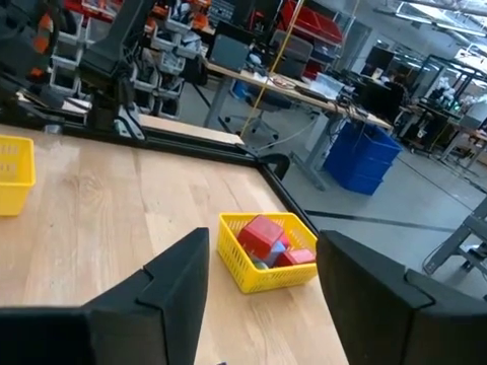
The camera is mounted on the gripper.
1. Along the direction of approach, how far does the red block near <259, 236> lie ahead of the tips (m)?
0.279
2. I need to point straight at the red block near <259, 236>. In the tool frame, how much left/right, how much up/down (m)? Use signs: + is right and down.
0.026, 0.157
